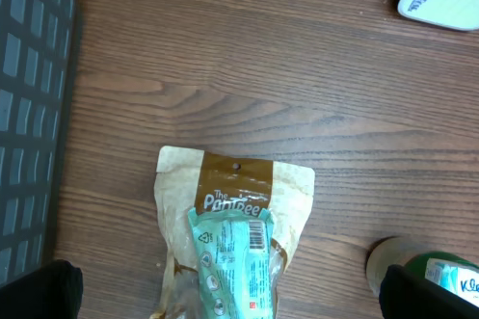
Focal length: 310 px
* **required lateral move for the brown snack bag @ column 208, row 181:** left
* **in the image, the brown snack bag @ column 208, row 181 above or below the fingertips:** above
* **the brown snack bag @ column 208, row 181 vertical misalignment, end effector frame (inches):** 2.7 down
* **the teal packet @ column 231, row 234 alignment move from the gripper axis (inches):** 0.2 right; 3.7 down
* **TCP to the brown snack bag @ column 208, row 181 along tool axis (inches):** 7.3
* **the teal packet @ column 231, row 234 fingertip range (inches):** 6.8
